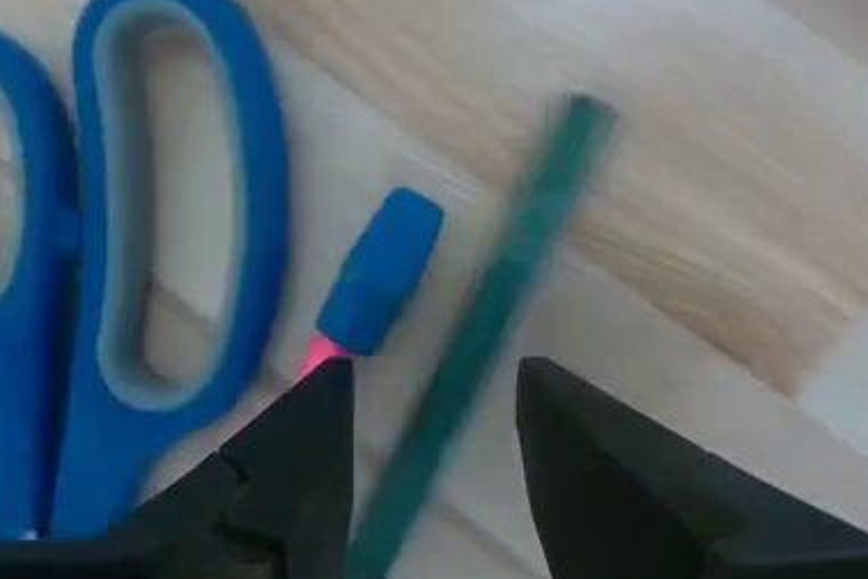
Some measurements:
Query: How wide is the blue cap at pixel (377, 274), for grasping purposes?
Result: 1.1 cm wide.
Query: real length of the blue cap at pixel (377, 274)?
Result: It's 2.6 cm long.
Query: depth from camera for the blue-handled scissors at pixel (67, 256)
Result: 12.0 cm, roughly.
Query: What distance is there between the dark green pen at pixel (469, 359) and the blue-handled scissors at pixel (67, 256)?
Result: Around 6.6 cm.
